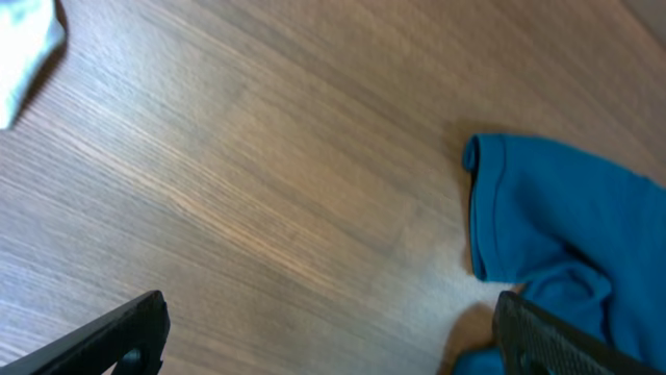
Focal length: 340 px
How far from the tips of my gripper is the blue garment @ (567, 214)?
[A] 0.188 metres [B] 0.083 metres [C] 0.125 metres [D] 0.283 metres
D
